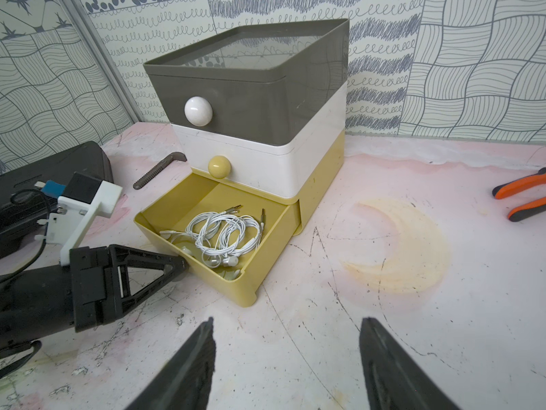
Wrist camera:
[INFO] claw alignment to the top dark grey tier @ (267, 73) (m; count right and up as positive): [-0.018, 0.091]
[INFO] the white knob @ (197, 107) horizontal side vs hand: left
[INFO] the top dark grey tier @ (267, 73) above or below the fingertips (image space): above
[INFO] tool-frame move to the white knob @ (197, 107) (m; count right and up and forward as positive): [-0.097, 0.061, 0.195]
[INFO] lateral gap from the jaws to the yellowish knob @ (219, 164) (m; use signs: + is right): -0.087
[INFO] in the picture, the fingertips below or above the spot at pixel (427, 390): above
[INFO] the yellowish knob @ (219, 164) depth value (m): 0.292
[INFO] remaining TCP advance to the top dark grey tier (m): 0.157
